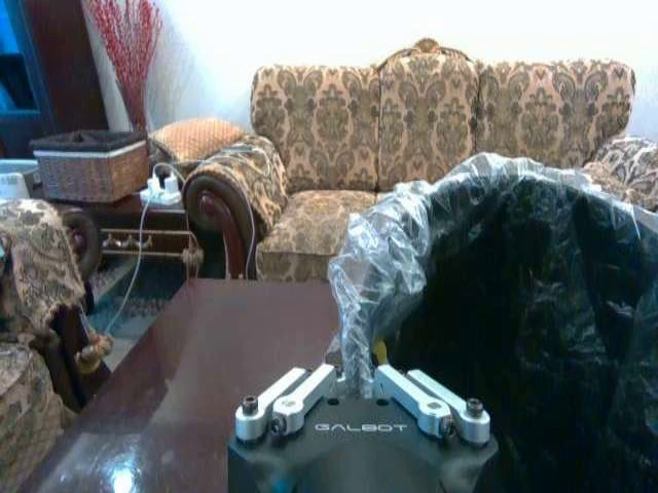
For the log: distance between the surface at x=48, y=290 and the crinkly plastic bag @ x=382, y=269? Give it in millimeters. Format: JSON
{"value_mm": 1218}
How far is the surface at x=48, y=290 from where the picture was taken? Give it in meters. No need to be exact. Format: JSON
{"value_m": 1.02}
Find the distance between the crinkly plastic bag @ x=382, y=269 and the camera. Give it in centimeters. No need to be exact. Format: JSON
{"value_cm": 21}
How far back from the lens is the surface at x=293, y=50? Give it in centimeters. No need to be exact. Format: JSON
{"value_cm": 213}
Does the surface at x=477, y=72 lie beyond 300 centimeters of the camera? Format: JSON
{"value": false}
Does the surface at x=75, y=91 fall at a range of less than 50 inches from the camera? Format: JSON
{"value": false}
